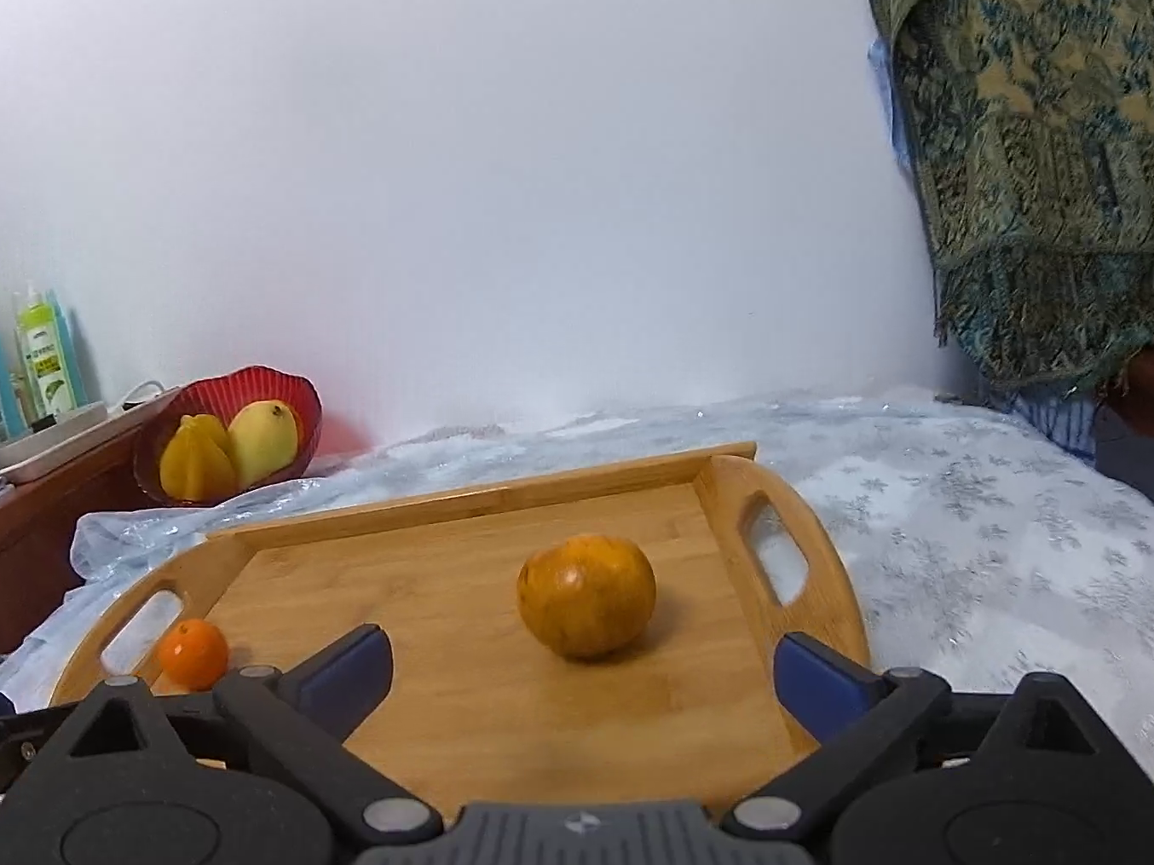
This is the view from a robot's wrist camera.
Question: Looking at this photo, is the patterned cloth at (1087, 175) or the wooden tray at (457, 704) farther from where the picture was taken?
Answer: the patterned cloth

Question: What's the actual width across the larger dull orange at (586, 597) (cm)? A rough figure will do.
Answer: 5 cm

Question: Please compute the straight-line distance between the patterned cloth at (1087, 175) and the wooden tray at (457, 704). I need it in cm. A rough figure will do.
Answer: 77 cm

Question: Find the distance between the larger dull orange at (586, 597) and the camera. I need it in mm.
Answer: 223 mm

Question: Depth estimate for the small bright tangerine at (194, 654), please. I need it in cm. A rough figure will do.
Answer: 25 cm

